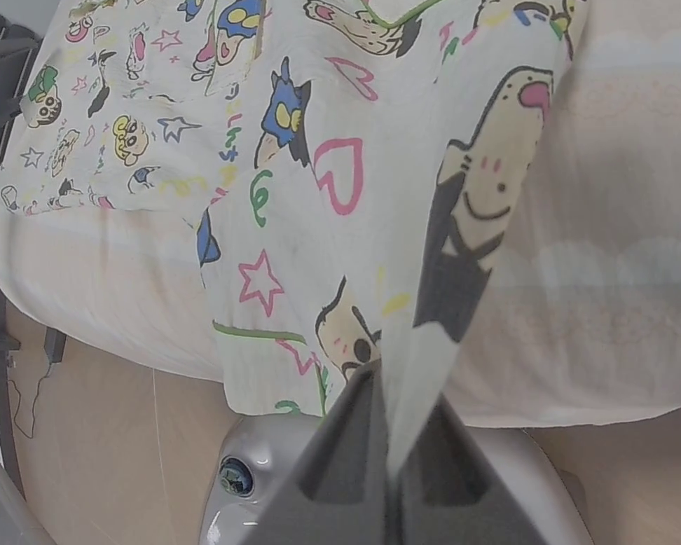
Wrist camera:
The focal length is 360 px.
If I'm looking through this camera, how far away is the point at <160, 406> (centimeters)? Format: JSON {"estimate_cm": 91.8}
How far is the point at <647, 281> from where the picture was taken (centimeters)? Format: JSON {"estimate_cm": 9.6}
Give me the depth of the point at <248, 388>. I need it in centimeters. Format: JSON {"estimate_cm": 16.2}
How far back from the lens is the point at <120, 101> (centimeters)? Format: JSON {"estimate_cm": 22.9}
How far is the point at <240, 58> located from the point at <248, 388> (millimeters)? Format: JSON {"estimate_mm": 164}
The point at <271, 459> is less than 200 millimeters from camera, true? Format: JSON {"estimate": false}
